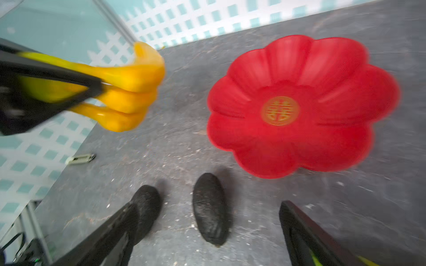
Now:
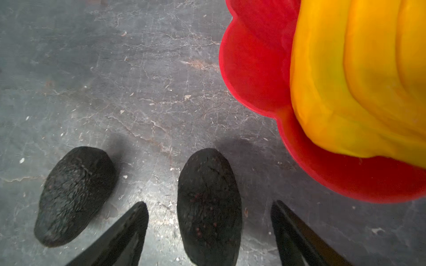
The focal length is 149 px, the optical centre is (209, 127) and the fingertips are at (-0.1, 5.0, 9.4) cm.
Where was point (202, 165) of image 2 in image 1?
[203, 181]
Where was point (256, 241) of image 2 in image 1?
[242, 228]
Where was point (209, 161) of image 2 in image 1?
[206, 178]
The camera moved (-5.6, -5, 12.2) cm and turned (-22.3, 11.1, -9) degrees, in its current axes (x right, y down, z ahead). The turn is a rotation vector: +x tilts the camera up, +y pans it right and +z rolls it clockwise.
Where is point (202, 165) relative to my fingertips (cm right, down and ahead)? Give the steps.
Match in image 1: (203, 181)
Lens distortion: small, but non-square pixels can throw off triangulation
Estimated depth ≈ 11.4 cm
Right of the camera ≈ -0.5 cm
Down from the camera ≈ 2.7 cm
From the fingertips = (right, down, depth) - fingertips = (-0.5, 2.7, 11.4) - (-0.1, 5.0, 9.4) = (-0.4, -2.3, 2.0) cm
Between the fingers? no
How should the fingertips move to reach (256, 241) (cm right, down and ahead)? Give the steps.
Match in image 1: (242, 228)
Lens distortion: small
With the camera's turn undone = (242, 228) rotated by (22.3, -11.1, 9) degrees = (200, 159)
Shift in y = 159 - 241 = -82 px
Pixels from centre = 159 - 127 = 32 px
Depth = (focal length * move down - pixels from centre * move ahead) / shift = (149 * (-5) - 32 * 12.2) / (-82) = (-745 - 390.4) / (-82) = -1135.4 / (-82) = 13.8 cm
Right of the camera ≈ 4.4 cm
Down from the camera ≈ 9.9 cm
From the fingertips = (right, down, depth) - fingertips = (4.4, 9.9, 13.8) - (-0.1, 5.0, 9.4) = (4.5, 4.9, 4.4) cm
Between the fingers? no
